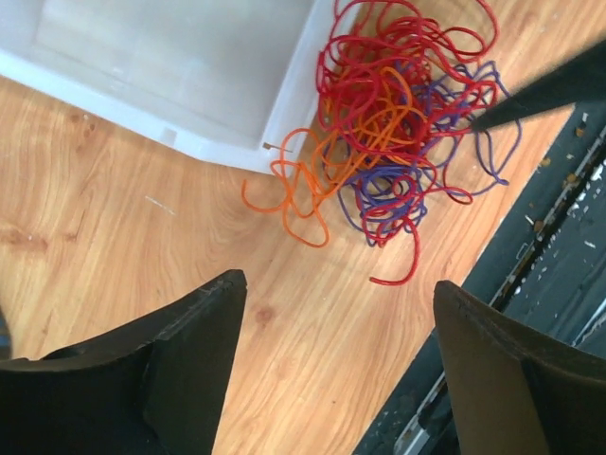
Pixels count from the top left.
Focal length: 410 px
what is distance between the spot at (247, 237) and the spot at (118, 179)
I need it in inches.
About 3.6 inches.
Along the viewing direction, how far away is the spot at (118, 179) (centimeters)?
About 27.8 centimeters.
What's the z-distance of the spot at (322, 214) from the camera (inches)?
About 10.9 inches.
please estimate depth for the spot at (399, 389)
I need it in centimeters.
About 32.8 centimeters.
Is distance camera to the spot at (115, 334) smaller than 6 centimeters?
No.
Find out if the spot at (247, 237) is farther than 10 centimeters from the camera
Yes.
